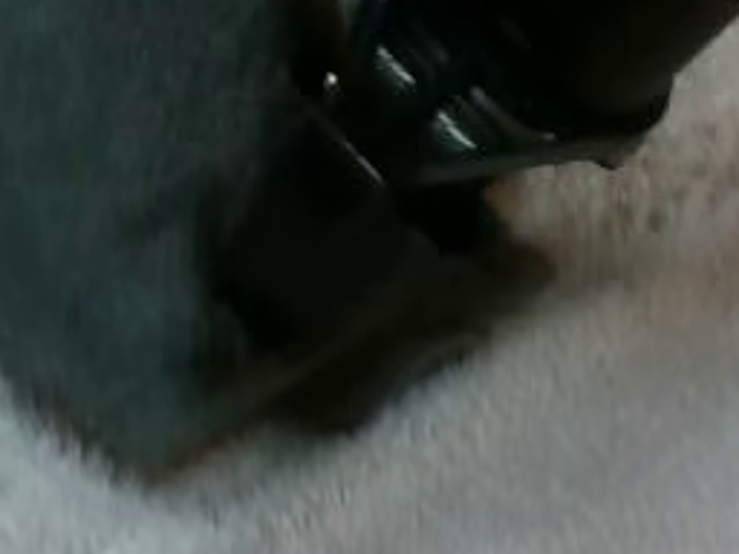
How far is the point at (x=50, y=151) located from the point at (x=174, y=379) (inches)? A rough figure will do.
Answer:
3 inches.
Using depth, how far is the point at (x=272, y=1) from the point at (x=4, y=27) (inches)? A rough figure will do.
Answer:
3 inches.
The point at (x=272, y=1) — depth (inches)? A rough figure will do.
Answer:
17 inches.
